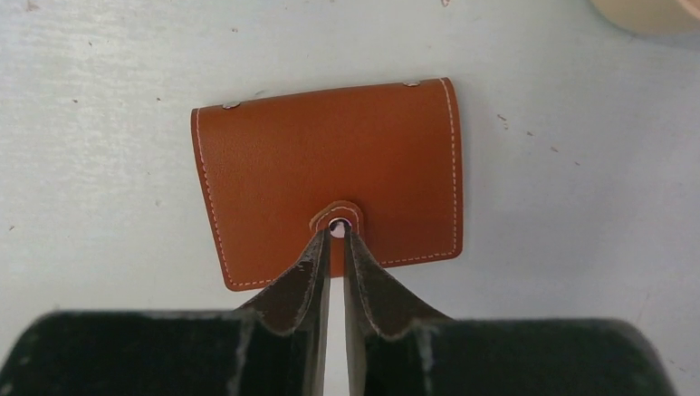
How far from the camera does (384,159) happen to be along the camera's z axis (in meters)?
0.157

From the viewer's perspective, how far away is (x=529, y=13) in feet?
0.540

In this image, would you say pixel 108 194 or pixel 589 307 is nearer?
pixel 108 194

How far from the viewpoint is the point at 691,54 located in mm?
179

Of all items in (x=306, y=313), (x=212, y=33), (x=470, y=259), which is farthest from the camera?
(x=470, y=259)

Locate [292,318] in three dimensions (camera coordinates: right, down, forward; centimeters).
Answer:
(-1.0, 2.2, 7.1)

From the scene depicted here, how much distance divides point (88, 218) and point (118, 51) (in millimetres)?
75

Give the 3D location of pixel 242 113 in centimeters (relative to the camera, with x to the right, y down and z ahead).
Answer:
(-4.2, -3.3, 14.9)

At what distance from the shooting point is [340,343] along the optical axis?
20.9 centimetres

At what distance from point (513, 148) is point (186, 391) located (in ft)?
0.596

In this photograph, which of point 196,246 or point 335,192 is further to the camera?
point 196,246

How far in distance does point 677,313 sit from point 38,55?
342mm

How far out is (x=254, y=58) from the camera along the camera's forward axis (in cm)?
15.8

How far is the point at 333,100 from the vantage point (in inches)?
6.05

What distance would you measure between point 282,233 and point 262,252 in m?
0.012

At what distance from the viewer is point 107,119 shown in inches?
6.26

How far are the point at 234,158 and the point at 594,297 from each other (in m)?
0.203

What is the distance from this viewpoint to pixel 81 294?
7.18 inches

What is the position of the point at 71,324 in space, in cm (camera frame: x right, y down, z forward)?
(-2.3, 1.1, 3.2)

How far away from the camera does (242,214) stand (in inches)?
6.11

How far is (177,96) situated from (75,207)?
0.227 feet

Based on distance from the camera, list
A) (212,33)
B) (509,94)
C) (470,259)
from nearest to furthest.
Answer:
(212,33), (509,94), (470,259)

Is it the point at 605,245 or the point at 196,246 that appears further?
the point at 605,245
